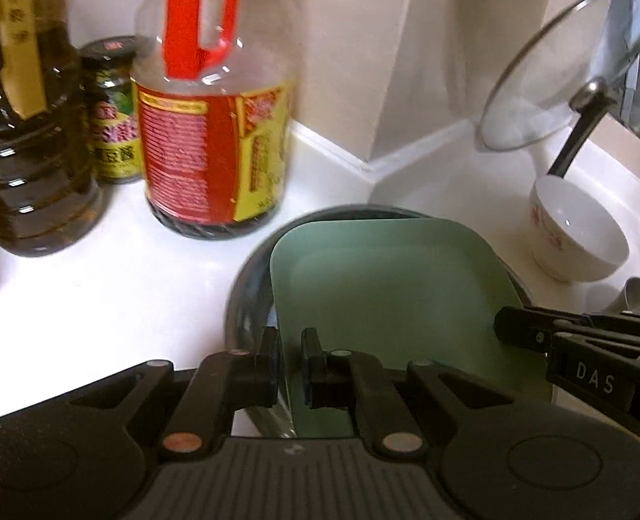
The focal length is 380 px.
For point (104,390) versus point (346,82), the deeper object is point (346,82).
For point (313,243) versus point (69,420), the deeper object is point (313,243).
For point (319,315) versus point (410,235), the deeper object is point (410,235).
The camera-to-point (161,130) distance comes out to twenty-one centimetres.
